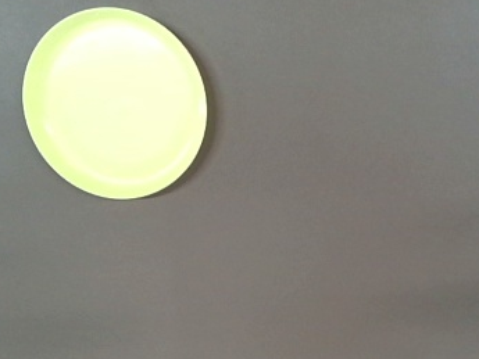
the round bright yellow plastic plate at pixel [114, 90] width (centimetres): 18.2
